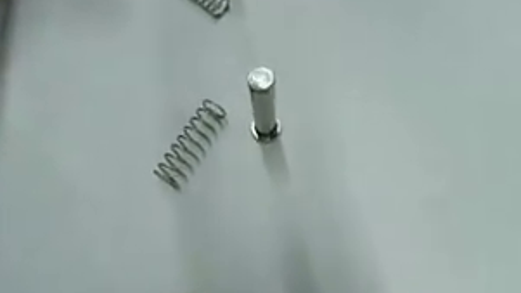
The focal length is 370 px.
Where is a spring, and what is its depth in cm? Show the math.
Pixel: (186, 153)
Endpoints: (166, 181), (218, 105)
Span in the image = sqrt((218 - 166)^2 + (181 - 105)^2) = 92 px
Physical span: about 5.4 cm
Depth = focal length * physical span / span in the image = 370 * 5.4 / 92 = 21.7 cm
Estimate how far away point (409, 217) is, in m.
0.195
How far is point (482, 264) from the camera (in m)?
0.187
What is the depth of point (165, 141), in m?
0.204
